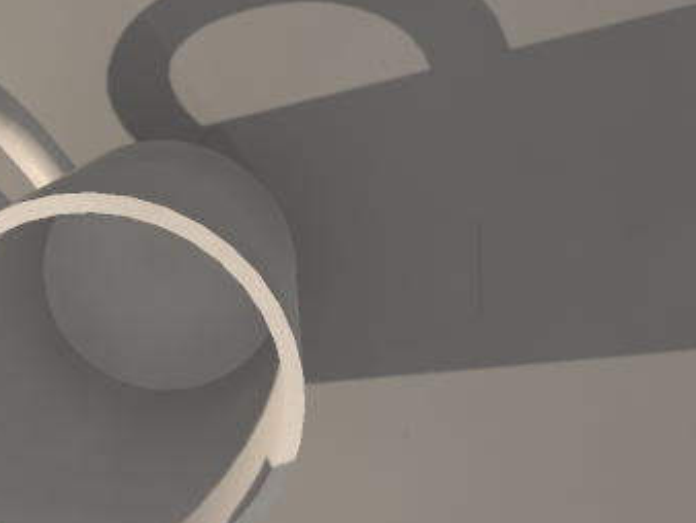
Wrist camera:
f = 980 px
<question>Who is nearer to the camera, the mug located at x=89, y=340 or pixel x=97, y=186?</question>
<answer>pixel x=97, y=186</answer>
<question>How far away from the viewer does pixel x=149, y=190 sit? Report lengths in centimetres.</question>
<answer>15.6 centimetres</answer>
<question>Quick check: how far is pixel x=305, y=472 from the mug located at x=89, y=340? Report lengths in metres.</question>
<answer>0.067 metres</answer>
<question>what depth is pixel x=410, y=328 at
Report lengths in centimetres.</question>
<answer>25.3 centimetres</answer>
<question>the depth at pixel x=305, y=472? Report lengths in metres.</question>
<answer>0.259 metres</answer>
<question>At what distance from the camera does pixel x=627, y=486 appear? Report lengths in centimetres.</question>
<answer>26.5 centimetres</answer>
